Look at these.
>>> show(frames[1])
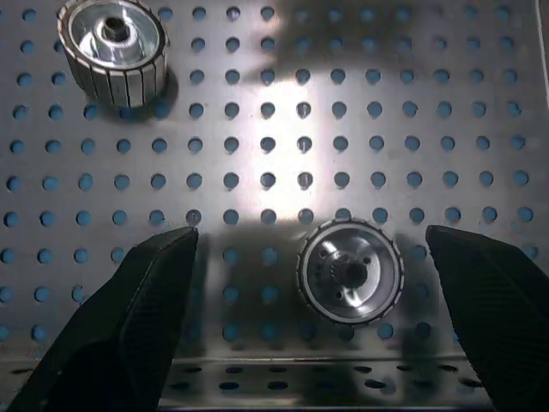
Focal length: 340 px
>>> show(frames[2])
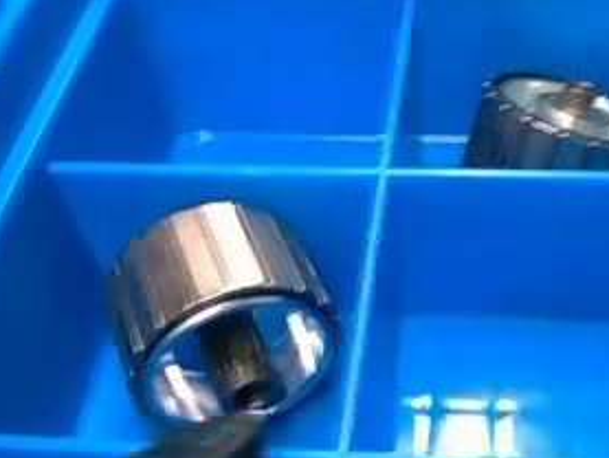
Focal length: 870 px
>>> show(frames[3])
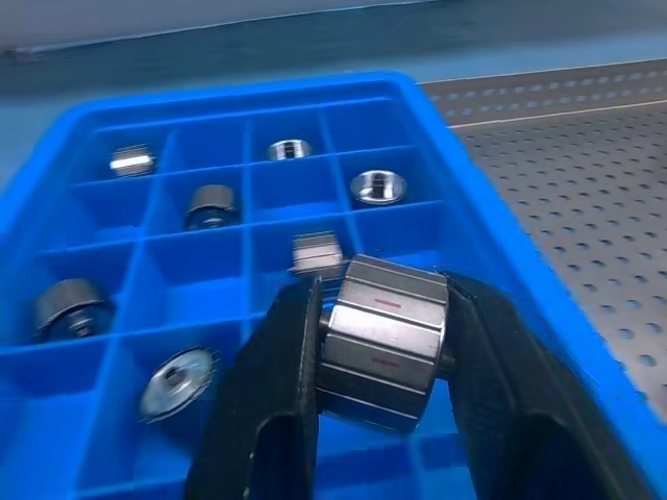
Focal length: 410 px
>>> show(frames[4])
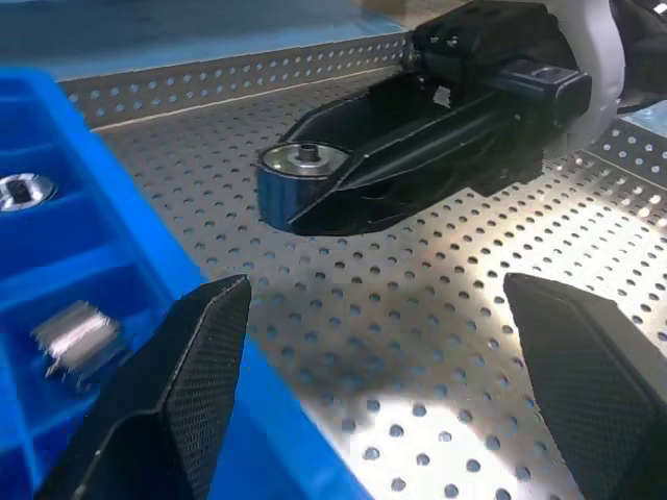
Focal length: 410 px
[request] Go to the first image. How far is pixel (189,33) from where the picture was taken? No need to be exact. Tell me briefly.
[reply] Approximately 15 cm.
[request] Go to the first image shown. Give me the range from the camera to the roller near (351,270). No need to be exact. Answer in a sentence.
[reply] The roller near (351,270) sits about 13 cm away.
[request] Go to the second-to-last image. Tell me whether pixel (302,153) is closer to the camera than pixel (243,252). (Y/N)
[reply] N
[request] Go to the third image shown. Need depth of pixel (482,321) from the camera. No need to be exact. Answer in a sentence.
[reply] Its depth is about 7 cm.
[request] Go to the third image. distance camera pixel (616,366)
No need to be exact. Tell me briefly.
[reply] Maybe 12 cm.
